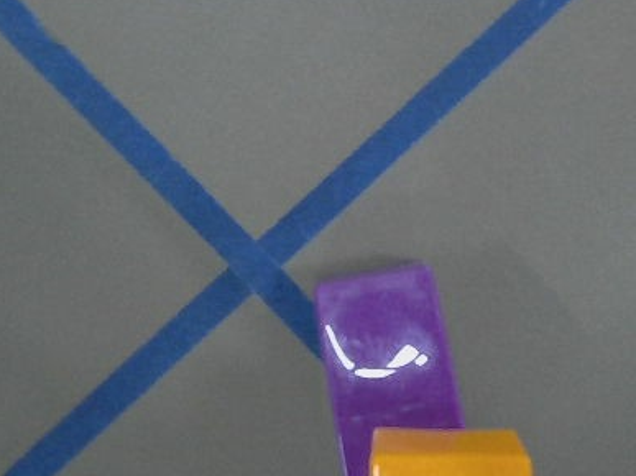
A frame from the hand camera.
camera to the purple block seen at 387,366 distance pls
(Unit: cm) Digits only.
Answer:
19.2
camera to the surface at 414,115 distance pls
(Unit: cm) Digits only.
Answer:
21.1
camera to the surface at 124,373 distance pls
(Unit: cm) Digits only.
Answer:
21.7
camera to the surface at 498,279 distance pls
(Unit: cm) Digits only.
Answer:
21.2
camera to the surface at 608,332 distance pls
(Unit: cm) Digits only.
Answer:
21.2
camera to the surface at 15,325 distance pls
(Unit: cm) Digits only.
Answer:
21.7
